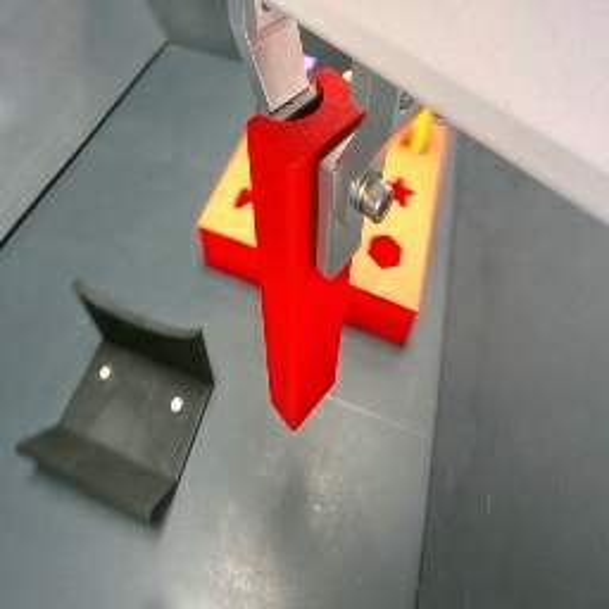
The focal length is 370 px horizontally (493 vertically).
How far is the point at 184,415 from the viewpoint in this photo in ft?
1.107

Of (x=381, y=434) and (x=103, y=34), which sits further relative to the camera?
(x=103, y=34)

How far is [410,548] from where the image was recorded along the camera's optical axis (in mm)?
302

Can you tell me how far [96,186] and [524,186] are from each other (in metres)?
0.508

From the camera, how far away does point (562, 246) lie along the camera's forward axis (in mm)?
329

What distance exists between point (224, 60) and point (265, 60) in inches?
21.68

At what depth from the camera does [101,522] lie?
302 mm

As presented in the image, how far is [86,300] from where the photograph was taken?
0.323 m

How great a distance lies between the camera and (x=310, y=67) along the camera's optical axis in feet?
1.412

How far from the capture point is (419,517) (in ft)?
1.025

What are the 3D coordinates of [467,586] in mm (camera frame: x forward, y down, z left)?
(259, 149, -120)

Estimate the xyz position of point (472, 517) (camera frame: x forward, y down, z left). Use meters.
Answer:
(0.278, 0.121, -0.132)

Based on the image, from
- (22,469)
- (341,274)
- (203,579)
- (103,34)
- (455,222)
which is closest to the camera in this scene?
(341,274)

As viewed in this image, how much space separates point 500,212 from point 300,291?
330 millimetres

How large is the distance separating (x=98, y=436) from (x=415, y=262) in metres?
0.318

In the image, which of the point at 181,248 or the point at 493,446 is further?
the point at 181,248

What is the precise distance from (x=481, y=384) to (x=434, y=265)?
13.8 cm

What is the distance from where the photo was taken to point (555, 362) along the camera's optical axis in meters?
0.287

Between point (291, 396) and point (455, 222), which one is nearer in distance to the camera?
point (291, 396)

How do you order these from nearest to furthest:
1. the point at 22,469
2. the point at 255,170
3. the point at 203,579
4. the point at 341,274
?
the point at 255,170 < the point at 341,274 < the point at 203,579 < the point at 22,469

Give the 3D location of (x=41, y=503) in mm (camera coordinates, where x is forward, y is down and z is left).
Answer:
(307, 125, 214)

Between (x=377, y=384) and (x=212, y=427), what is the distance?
16.0 cm

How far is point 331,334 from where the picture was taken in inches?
8.30
